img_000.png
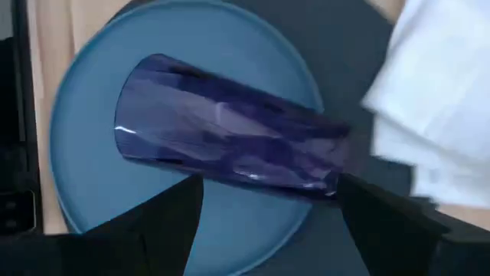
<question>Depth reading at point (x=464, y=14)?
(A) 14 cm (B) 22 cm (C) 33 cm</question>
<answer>(B) 22 cm</answer>
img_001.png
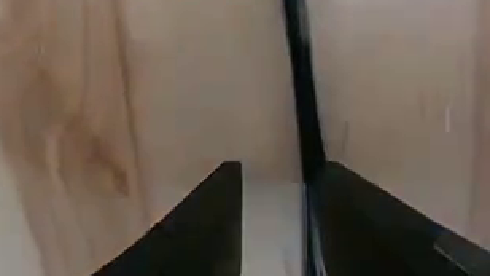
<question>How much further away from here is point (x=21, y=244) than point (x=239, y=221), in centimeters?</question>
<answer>3 cm.</answer>
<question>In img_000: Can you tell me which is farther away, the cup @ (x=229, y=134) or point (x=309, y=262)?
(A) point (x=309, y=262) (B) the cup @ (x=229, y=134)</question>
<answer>(A) point (x=309, y=262)</answer>
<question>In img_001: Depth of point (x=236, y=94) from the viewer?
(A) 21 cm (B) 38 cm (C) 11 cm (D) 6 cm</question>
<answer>(C) 11 cm</answer>
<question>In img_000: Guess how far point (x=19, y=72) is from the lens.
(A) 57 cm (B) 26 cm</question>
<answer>(B) 26 cm</answer>
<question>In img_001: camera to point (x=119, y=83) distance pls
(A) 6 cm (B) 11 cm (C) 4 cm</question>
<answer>(B) 11 cm</answer>
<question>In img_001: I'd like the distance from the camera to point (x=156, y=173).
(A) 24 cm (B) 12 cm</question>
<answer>(B) 12 cm</answer>
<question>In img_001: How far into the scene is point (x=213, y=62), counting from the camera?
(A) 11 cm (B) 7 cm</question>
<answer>(A) 11 cm</answer>
